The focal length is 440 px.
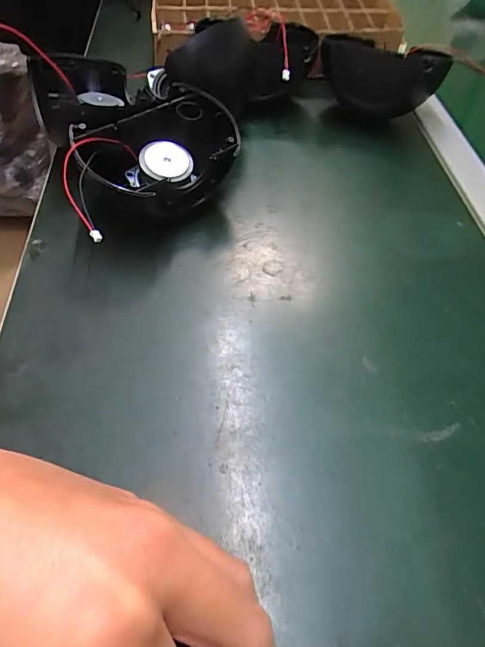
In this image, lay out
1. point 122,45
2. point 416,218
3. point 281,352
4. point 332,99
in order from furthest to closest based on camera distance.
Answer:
1. point 122,45
2. point 332,99
3. point 416,218
4. point 281,352

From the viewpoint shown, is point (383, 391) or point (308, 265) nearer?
point (383, 391)

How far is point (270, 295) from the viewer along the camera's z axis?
13.28 inches

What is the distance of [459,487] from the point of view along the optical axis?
25.7cm

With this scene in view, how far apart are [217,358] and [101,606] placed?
0.202m

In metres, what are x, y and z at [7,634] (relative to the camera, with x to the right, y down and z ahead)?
(-0.054, 0.072, 0.100)

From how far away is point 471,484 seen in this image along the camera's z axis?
0.848ft

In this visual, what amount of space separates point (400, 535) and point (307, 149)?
380 millimetres

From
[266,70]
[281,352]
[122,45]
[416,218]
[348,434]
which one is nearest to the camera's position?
[348,434]

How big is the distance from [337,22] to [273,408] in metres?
0.536

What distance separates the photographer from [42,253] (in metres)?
0.355

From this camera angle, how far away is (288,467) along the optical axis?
0.843 ft

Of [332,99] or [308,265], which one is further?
[332,99]

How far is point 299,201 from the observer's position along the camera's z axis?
41.8 cm

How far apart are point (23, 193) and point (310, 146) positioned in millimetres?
1006

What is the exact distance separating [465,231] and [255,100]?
0.259m

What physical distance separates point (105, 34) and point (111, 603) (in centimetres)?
83.0

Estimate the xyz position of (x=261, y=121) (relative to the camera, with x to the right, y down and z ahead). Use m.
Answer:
(0.021, -0.221, 0.476)

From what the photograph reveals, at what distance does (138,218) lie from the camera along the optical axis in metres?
0.355

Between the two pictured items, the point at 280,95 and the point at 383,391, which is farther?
the point at 280,95

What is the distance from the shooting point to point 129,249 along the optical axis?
1.167 feet

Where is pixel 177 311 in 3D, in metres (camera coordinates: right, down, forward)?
(-0.048, -0.009, 0.324)

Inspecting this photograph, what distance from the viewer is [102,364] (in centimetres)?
29.4
